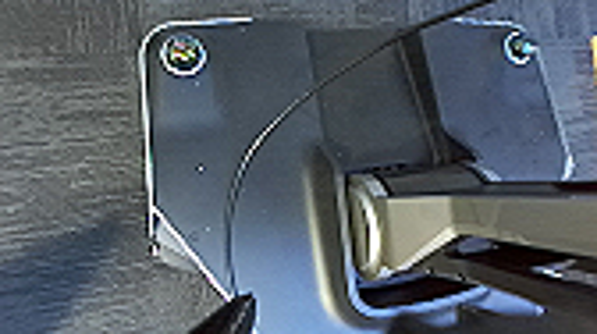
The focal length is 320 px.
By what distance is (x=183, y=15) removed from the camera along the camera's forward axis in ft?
2.245

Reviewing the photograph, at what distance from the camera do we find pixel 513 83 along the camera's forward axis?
0.526 metres

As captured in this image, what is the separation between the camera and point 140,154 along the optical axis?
0.646 metres

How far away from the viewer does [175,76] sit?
1.343 feet

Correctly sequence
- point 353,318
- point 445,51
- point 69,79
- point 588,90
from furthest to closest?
point 588,90 → point 69,79 → point 445,51 → point 353,318

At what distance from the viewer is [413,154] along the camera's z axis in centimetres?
49.4

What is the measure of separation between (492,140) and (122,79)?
2.274 ft

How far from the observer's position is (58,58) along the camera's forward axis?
2.055 ft

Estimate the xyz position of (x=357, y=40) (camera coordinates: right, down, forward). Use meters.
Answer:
(0.105, -0.227, 0.534)

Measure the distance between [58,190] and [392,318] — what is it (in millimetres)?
634

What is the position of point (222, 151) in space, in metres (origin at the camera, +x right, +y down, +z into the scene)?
(-0.092, -0.032, 0.406)

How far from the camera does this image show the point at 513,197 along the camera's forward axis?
0.710ft

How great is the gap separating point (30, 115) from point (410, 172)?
69.4cm

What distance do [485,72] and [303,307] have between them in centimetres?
46.4

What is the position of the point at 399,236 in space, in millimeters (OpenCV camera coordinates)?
(103, 59, 311)

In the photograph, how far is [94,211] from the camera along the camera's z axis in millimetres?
622

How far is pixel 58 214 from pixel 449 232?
676 millimetres

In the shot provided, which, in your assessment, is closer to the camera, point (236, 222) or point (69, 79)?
point (236, 222)

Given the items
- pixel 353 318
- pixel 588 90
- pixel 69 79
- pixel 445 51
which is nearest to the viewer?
pixel 353 318

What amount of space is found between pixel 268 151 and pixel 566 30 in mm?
1081

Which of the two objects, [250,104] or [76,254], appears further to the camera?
[76,254]

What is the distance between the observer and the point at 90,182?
0.624m
